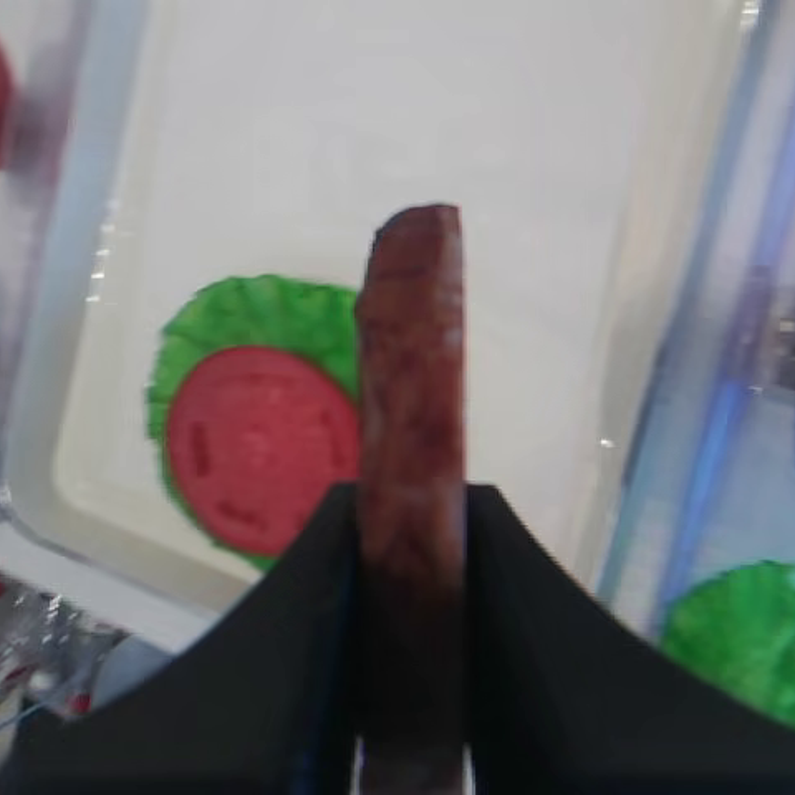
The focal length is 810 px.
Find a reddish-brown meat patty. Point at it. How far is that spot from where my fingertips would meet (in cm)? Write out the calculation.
Where the fingertips would meet: at (411, 538), depth ≈ 12.2 cm
Reddish-brown meat patty: at (414, 381), depth ≈ 9.3 cm
Forward = object depth − fingertip depth = 9.3 − 12.2 = -2.9 cm
Right of the fingertips ≈ 0.1 cm
Down from the fingertips ≈ -2.4 cm
Total distance = √(forward² + right² + down²) = √((-2.9)² + 0.1² + (-2.4)²) = 3.8 cm
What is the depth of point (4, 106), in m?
0.341
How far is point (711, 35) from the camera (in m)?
0.290
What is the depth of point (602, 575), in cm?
30.3
